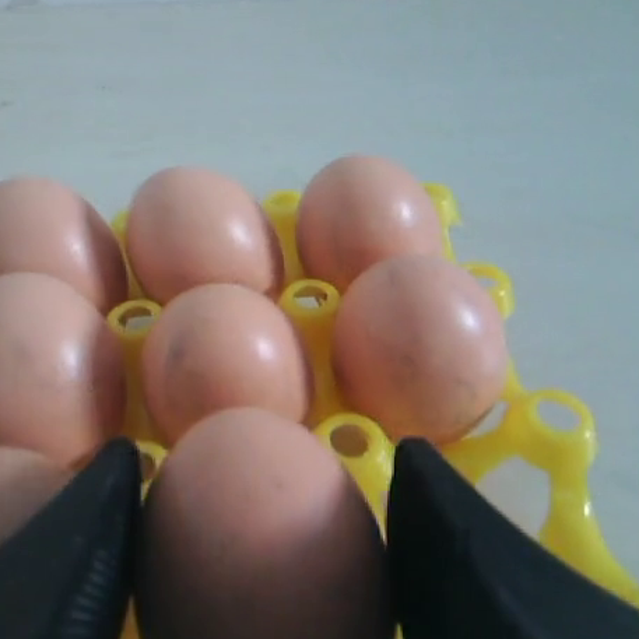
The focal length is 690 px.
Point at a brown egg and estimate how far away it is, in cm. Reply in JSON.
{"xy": [263, 551], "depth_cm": 9.6}
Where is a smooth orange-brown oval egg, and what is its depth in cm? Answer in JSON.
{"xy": [30, 368], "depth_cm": 14.5}
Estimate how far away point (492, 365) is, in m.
0.158
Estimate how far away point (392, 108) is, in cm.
35.2
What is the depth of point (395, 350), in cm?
15.6
